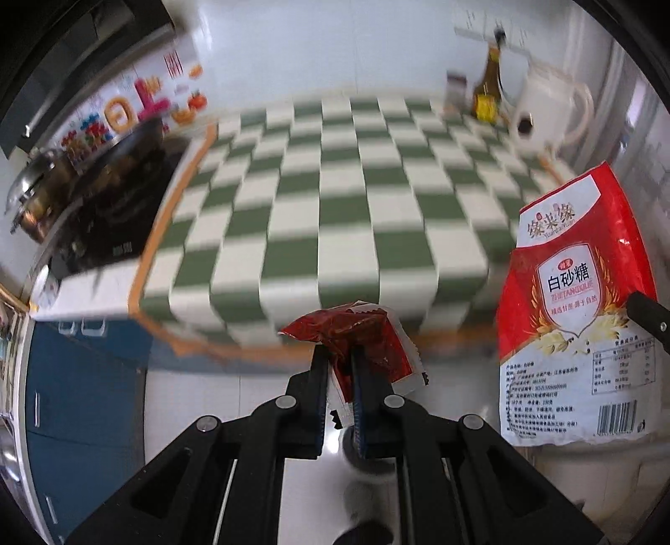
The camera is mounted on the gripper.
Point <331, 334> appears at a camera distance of 11.4 centimetres.
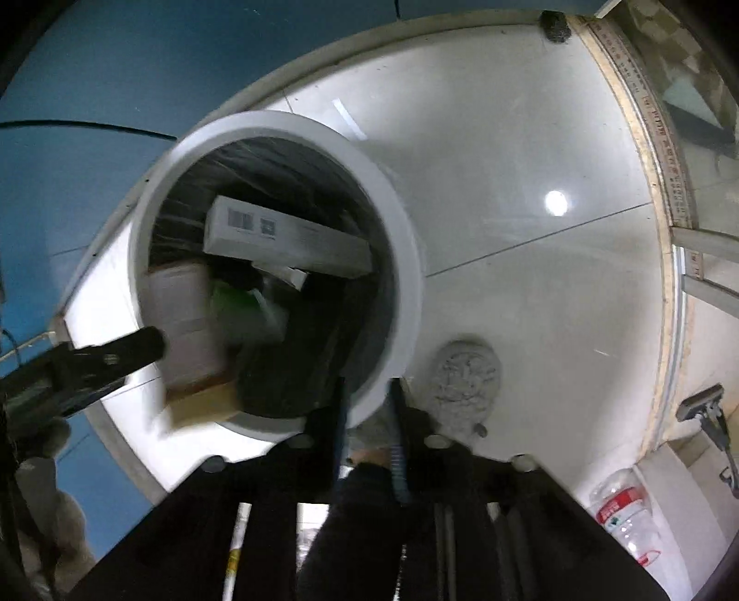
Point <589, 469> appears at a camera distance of 48.0 centimetres.
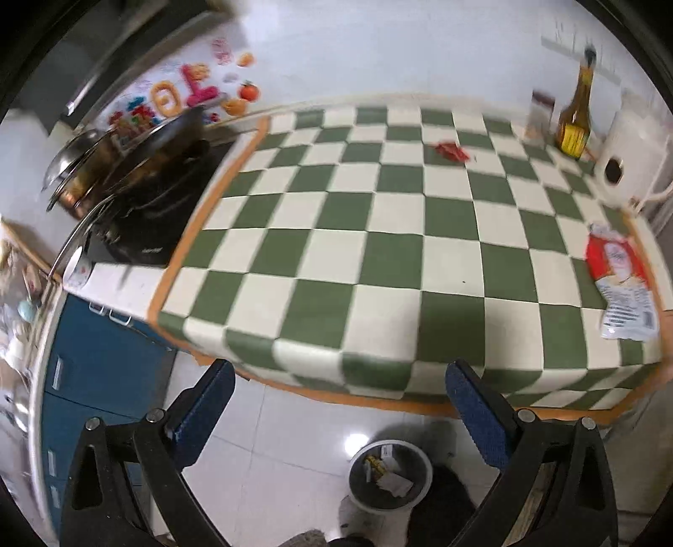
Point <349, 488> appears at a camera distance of 55.8 centimetres.
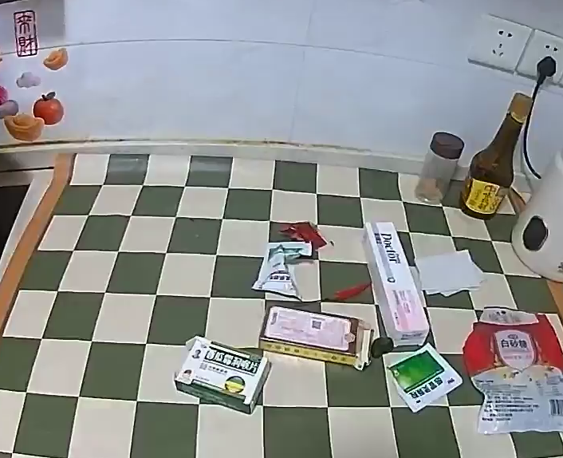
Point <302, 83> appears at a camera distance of 78.1 centimetres.
